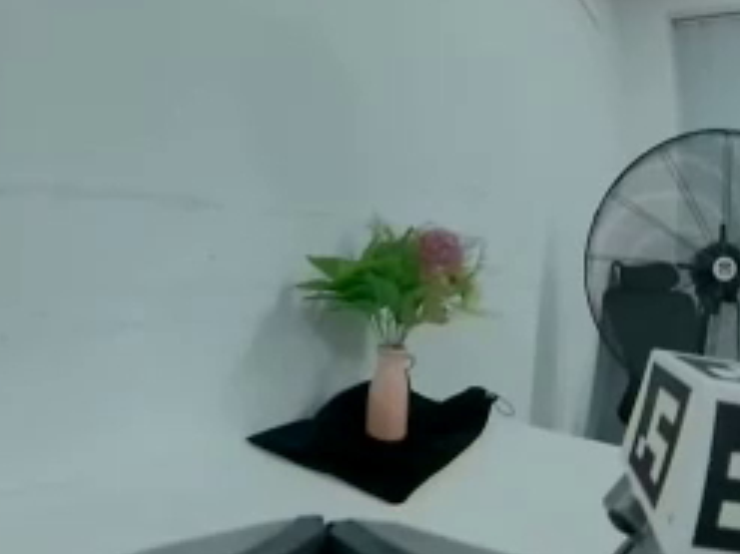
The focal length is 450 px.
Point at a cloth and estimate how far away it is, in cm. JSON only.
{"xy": [331, 441], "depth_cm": 57.6}
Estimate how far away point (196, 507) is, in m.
0.414
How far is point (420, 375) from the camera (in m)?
0.882
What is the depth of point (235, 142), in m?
0.544
